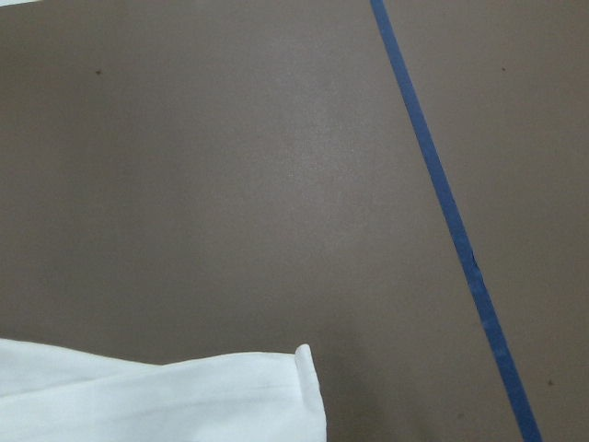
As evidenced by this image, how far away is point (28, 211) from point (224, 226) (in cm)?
12.5

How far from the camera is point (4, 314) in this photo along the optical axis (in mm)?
248

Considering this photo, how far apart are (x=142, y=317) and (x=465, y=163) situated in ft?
0.75

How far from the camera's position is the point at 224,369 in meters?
0.24

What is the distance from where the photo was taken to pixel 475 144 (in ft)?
0.96

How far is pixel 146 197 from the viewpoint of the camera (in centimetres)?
27.5

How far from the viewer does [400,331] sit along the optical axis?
0.25 metres

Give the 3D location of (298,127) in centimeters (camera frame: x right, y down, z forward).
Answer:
(0.2, -6.4, 29.6)

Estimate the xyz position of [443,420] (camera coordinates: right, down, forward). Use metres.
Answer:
(0.080, 0.109, 0.231)

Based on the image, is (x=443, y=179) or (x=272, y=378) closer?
(x=272, y=378)

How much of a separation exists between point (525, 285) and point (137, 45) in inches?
12.40

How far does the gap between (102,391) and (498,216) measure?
258 millimetres

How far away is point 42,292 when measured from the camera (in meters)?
0.25

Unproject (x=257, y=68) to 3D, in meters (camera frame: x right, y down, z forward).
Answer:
(-0.028, -0.111, 0.313)

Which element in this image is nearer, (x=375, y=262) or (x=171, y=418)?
(x=171, y=418)

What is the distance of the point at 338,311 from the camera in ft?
0.82

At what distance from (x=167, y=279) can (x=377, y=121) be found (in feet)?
0.58

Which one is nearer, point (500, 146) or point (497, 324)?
point (497, 324)

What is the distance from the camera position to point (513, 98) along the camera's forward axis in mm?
306

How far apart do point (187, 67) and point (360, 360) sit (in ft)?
0.77

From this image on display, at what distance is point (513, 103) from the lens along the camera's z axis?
0.999 ft
